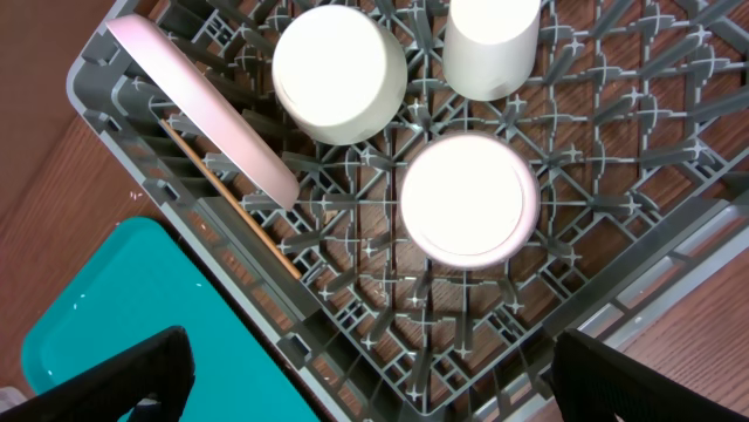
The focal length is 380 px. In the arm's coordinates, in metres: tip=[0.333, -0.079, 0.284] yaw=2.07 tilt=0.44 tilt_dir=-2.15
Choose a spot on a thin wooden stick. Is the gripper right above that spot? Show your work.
Thin wooden stick: pixel (176, 136)
Going straight down, the gripper lands at: (429, 244)
Gap right in the image ≈ -0.290 m
Gap up in the image ≈ 0.100 m
Image right, in the arm's axes = (cos(yaw), sin(yaw)) = (cos(2.07), sin(2.07)) = (-0.479, 0.878)
Image up, in the arm's axes = (-sin(yaw), cos(yaw)) = (-0.878, -0.479)
Move = gap right · image right + gap up · image up = -0.290 · (-0.479, 0.878) + 0.100 · (-0.878, -0.479) = (0.051, -0.303) m
New position = tip + move = (0.333, -0.079) + (0.051, -0.303) = (0.384, -0.382) m
Distance to move = √(0.051² + (-0.303)²) = 0.307 m
Lined up (within 0.02 m)? 0.307 ≥ 0.02, so no
